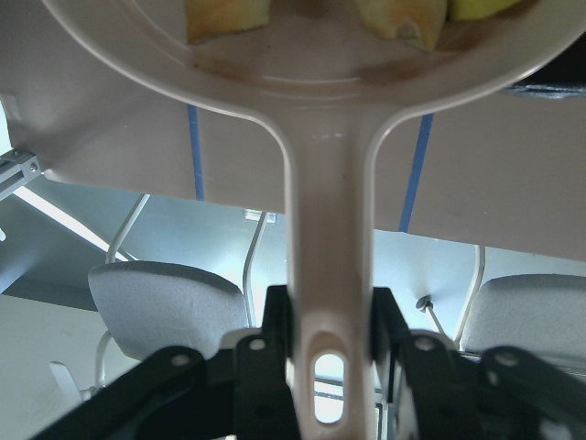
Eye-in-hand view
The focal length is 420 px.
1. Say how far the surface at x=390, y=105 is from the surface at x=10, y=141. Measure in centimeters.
52.9 centimeters
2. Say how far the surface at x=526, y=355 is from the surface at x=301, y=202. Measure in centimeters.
7.6 centimeters
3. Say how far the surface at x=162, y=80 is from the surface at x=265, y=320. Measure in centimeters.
8.3 centimeters
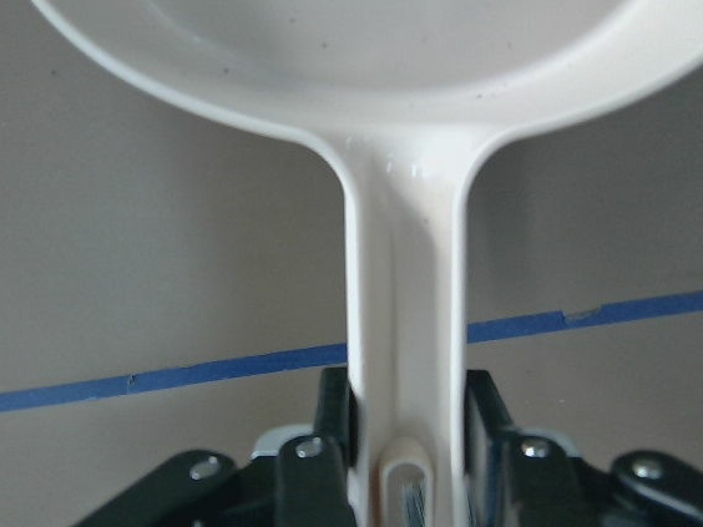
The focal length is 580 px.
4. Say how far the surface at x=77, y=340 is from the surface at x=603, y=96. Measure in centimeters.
21.9 centimeters
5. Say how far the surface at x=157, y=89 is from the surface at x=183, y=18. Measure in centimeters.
4.5 centimeters
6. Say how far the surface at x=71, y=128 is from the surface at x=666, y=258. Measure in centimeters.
24.1 centimeters
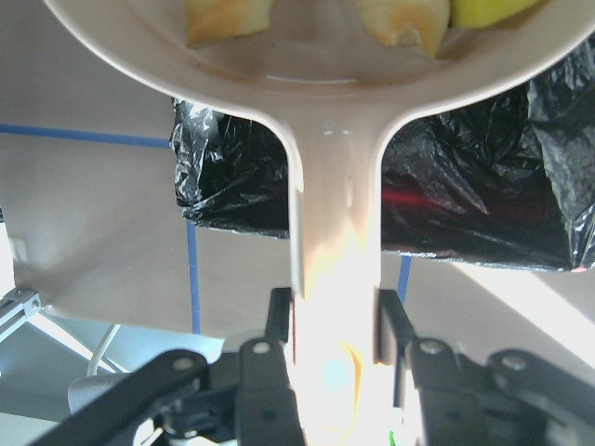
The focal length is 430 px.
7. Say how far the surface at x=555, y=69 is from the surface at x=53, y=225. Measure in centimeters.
52.5 centimeters
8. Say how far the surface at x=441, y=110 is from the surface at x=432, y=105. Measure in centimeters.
0.4 centimeters
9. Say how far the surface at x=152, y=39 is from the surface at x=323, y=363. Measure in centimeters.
13.1 centimeters
